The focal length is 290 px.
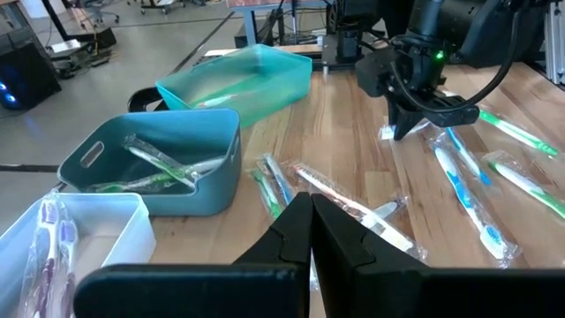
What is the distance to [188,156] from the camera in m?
0.44

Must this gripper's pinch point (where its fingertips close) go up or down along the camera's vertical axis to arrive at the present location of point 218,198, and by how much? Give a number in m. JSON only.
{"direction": "down", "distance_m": 0.024}

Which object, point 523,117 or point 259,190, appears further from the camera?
point 523,117

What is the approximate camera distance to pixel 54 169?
1.96 m

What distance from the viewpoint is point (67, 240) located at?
0.31 meters

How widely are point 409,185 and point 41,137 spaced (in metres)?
2.92

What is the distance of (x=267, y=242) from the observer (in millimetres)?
68

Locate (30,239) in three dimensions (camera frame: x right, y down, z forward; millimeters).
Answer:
(-264, 82, 294)

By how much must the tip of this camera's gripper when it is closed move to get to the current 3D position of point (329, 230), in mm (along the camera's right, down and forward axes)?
(2, -1, -34)

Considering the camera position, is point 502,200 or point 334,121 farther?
point 334,121

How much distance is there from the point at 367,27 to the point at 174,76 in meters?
0.42

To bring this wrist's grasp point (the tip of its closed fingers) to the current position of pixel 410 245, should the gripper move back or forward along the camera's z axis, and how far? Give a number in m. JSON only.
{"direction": "forward", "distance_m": 0.178}

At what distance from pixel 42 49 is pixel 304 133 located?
372.5 centimetres

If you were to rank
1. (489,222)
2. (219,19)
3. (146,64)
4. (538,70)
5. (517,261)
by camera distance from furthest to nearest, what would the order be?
(219,19), (146,64), (538,70), (489,222), (517,261)

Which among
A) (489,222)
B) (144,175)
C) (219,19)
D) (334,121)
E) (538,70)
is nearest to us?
(489,222)

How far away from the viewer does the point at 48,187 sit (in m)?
1.81

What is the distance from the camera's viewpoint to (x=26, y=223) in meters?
0.29

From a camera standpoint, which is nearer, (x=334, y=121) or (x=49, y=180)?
(x=334, y=121)

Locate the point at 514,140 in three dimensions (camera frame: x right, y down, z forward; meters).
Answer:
(0.333, -0.030, 0.410)

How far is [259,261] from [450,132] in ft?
1.48

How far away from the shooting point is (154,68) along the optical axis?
10.859 ft

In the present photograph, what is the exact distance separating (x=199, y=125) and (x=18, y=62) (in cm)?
342.3

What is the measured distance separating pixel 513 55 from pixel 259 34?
1823mm

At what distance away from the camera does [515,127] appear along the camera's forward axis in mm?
424

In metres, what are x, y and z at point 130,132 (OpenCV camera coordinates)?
(-0.231, -0.043, 0.427)

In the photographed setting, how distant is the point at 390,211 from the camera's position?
0.33m

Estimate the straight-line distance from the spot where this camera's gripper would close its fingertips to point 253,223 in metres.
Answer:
0.24
